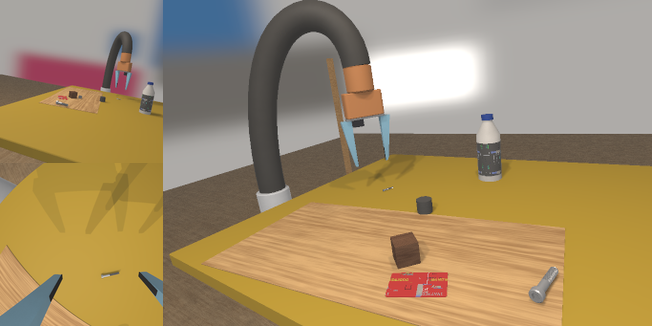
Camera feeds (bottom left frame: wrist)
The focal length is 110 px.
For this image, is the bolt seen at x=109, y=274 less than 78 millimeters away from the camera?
no

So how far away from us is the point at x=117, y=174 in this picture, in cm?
Its depth is about 14.5 centimeters.

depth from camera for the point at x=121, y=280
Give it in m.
0.179 meters, roughly.

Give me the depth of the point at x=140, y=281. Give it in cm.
I'd say 17.7 centimeters.

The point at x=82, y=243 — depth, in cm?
Depth: 17.1 centimeters.

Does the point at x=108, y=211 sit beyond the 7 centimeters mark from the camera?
yes

